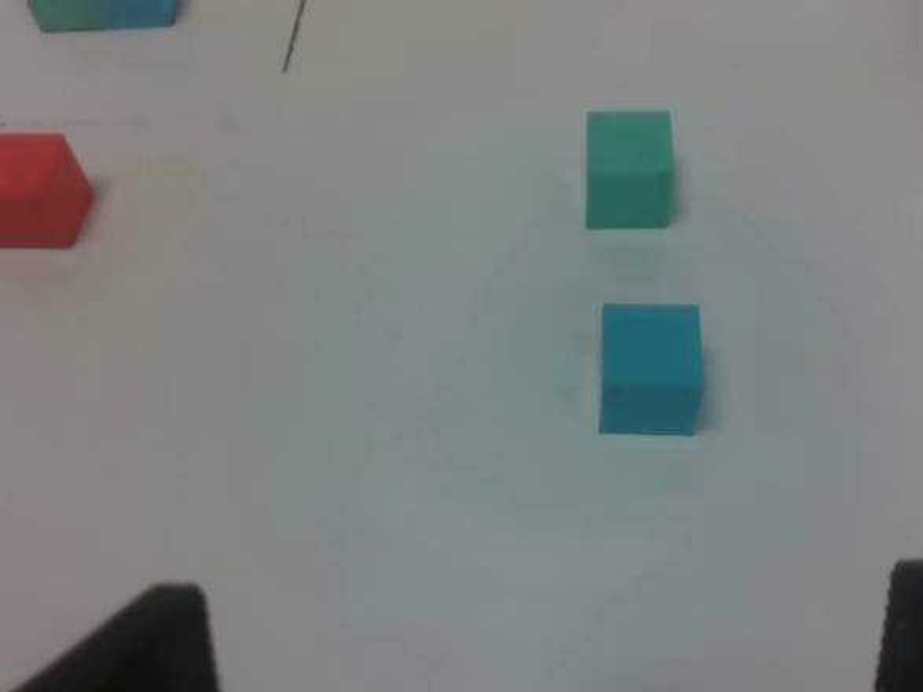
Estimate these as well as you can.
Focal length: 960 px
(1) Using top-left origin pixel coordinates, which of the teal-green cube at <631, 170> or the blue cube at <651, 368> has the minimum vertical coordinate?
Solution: The teal-green cube
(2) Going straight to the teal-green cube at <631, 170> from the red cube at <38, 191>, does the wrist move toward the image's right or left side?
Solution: Right
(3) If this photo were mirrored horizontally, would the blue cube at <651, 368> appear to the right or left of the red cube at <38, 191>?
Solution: Left
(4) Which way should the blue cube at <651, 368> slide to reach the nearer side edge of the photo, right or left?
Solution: Right
